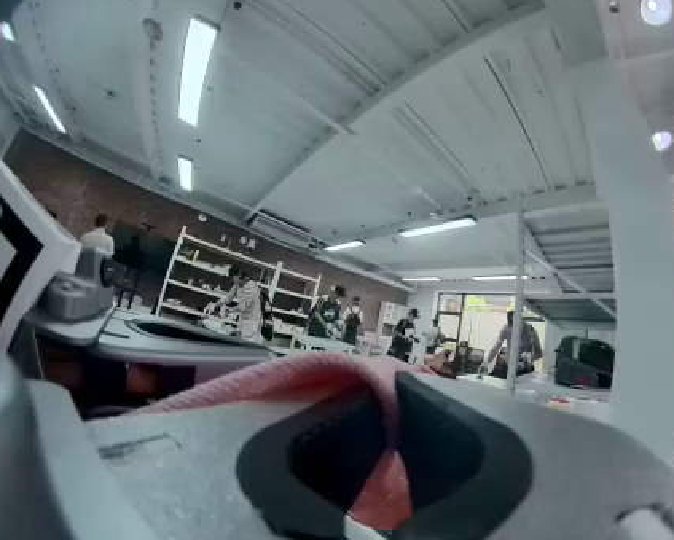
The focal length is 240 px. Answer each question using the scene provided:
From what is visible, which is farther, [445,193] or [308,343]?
[308,343]

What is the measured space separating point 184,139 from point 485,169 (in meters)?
3.82

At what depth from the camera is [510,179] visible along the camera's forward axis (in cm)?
198.7

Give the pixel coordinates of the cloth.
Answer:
(380, 488)

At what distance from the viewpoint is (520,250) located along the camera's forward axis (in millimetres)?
965

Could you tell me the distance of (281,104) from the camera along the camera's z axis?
2.02m

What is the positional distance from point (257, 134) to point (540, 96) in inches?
110.13

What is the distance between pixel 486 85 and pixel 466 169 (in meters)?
1.02

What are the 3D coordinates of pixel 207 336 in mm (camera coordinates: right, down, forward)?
(-93, 47, 166)

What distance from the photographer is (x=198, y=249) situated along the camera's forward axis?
4499 mm

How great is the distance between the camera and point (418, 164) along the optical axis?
232.7 cm

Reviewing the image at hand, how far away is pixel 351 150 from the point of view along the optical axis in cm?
241.3

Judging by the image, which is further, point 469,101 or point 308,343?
point 308,343

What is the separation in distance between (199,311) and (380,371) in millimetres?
5060

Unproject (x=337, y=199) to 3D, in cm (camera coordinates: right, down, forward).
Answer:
(-2.2, -106.4, 358.6)

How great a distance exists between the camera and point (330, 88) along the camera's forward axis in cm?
172.0

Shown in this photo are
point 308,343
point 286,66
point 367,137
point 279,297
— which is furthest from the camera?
point 279,297

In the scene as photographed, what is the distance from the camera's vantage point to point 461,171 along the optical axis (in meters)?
2.17
